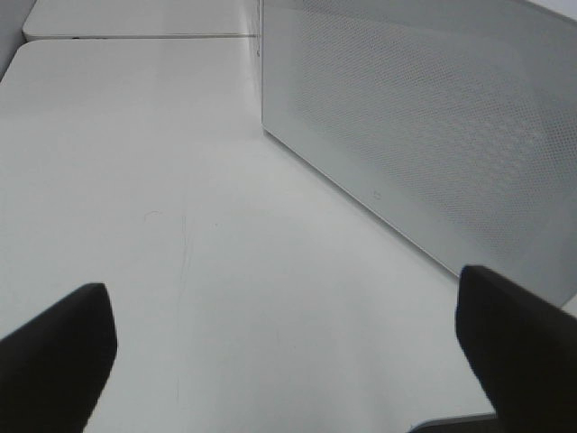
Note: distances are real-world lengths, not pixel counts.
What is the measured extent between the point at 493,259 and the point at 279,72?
266mm

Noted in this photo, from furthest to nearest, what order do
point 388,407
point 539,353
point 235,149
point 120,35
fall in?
point 120,35 > point 235,149 > point 388,407 > point 539,353

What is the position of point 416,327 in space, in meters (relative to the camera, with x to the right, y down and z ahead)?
(0.111, 0.112, 0.383)

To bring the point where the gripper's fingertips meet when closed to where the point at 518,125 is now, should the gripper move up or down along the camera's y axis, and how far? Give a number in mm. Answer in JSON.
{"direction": "up", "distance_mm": 78}

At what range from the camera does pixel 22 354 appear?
0.276 ft

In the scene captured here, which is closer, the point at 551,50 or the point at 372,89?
the point at 551,50

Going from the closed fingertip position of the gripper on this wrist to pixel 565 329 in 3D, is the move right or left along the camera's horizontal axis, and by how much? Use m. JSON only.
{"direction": "right", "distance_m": 0.053}

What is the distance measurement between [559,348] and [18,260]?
44.1 centimetres

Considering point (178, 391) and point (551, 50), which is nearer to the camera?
point (551, 50)

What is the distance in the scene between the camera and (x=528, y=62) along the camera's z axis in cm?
26.9

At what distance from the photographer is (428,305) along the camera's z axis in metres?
0.40

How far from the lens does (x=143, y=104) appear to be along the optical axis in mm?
571

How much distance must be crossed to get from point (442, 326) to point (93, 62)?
1.823ft

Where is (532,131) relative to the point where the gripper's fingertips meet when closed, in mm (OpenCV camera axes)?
(157, -74, 166)

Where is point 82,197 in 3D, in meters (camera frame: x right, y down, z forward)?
(-0.211, 0.000, 0.463)

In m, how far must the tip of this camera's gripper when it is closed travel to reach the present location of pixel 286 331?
0.27

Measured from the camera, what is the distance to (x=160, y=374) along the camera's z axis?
1.139 ft

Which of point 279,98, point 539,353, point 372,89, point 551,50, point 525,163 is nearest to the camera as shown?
point 539,353

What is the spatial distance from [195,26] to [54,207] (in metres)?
0.39

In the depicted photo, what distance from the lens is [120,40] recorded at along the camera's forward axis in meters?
0.67

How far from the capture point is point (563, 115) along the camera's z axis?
267 mm

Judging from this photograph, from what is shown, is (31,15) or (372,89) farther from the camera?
(31,15)

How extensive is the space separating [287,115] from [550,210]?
10.76 inches

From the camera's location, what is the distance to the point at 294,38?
1.363 feet

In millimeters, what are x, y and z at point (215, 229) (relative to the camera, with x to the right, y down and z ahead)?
(-71, 33, 443)

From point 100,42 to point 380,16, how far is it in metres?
0.48

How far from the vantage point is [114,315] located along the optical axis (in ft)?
1.24
